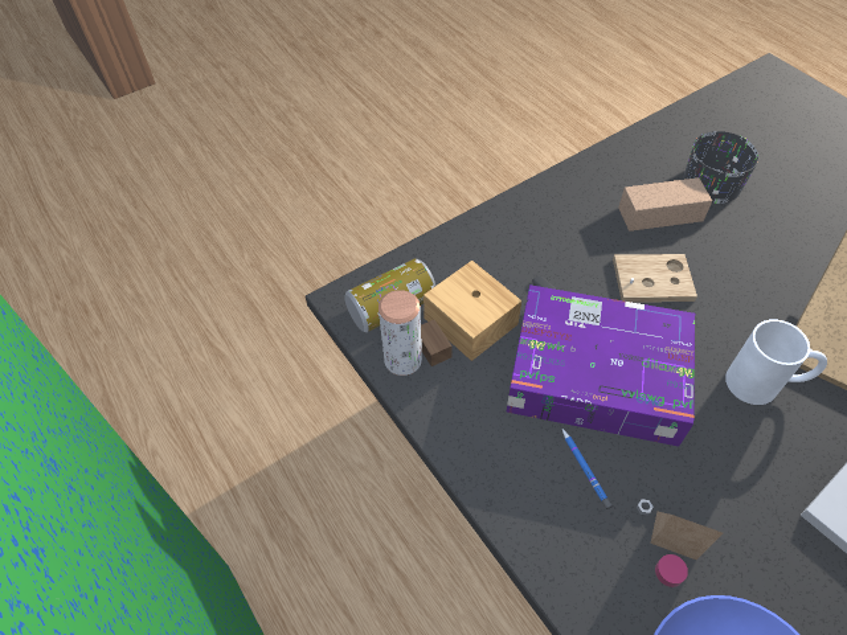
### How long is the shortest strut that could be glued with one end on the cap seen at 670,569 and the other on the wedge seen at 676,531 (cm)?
0.9

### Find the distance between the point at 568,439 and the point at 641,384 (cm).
11.7

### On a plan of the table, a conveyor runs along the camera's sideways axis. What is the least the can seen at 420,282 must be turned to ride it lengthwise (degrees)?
32

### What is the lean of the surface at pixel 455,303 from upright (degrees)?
90

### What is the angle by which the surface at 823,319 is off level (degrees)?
20

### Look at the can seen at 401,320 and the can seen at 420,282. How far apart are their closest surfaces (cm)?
2.9

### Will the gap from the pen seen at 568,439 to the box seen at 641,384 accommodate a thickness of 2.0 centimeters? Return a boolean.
False

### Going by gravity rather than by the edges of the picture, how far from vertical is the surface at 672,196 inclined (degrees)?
90

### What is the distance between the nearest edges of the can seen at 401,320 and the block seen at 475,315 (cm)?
4.5

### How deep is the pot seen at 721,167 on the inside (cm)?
6.6

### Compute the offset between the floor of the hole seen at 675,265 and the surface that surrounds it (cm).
1.0

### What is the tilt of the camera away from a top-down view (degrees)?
36

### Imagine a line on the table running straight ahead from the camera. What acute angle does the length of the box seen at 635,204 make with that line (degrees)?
82

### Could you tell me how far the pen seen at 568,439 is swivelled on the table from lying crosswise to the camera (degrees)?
67

